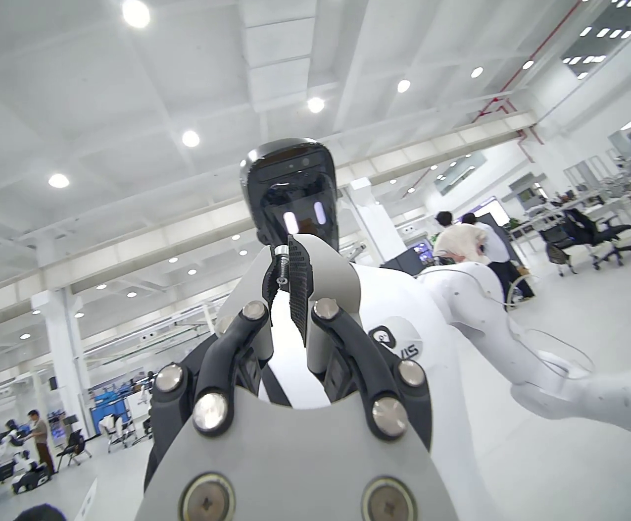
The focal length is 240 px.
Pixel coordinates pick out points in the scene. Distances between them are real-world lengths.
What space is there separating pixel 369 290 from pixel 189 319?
6889 mm

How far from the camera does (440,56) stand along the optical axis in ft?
12.847

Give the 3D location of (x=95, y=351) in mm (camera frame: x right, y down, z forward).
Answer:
(-5323, 2216, 5284)

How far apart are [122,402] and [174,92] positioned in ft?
19.214

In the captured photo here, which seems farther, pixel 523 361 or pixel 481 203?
pixel 481 203

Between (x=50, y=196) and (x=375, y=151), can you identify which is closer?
(x=50, y=196)

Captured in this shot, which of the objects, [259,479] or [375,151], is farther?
[375,151]

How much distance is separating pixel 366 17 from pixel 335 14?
0.433 m

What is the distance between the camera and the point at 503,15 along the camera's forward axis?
3.462 m

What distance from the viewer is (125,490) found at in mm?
2470

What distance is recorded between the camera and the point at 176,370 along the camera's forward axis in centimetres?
6.9

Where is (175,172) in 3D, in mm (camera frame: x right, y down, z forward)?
(-2558, -1576, 4043)

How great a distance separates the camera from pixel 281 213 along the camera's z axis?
1.241 ft

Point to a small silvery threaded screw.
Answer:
(282, 269)

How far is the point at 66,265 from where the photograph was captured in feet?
14.028

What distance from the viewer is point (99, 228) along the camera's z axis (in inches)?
169.71

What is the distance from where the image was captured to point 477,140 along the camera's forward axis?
5160mm

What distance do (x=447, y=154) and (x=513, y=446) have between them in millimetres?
5553
